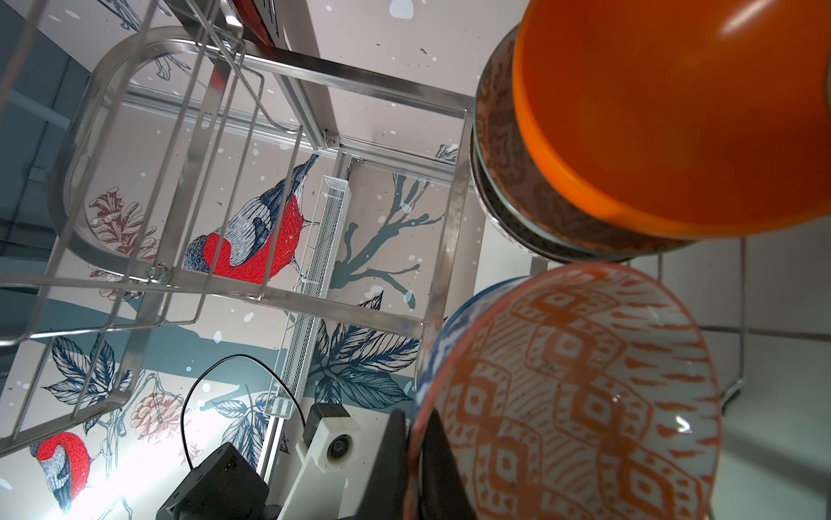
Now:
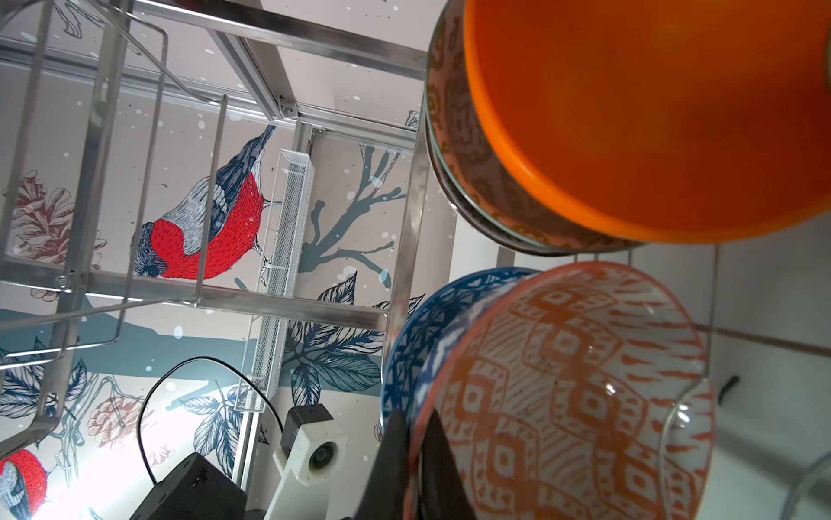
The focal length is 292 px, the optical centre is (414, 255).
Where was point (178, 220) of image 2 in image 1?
[228, 234]
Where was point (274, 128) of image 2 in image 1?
[318, 156]
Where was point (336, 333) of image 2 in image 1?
[360, 349]
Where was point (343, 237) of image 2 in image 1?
[372, 258]
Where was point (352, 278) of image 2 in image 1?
[378, 297]
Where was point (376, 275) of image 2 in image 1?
[401, 295]
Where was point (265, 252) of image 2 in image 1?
[301, 267]
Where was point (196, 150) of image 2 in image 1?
[249, 174]
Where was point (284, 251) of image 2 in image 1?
[318, 267]
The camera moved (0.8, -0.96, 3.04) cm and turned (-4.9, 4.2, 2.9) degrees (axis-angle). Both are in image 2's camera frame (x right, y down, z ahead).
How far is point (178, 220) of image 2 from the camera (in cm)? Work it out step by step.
In image 1: (228, 234)
Lens distortion: small
Corrected for the turn = (228, 234) rotated by (4.9, -4.2, -2.9) degrees = (193, 218)
Disparity in x = 193 − 178 = 15 px
Pixels from centre = 193 − 414 = -221 px
Depth = (focal length × move right − pixels from centre × move ahead) / disparity = (292 × 0.8 − (-221) × 3.04) / 15 = (233.6 − (-671.84)) / 15 = 905.44 / 15 = 60.4 cm
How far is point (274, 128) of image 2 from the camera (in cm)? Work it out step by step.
In image 1: (318, 156)
Lens distortion: small
Corrected for the turn = (318, 156) rotated by (4.9, -4.2, -2.9) degrees = (284, 130)
Disparity in x = 284 − 274 = 10 px
Pixels from centre = 284 − 414 = -130 px
Depth = (focal length × move right − pixels from centre × move ahead) / disparity = (292 × 0.8 − (-130) × 3.04) / 10 = (233.6 − (-395.2)) / 10 = 628.8 / 10 = 62.9 cm
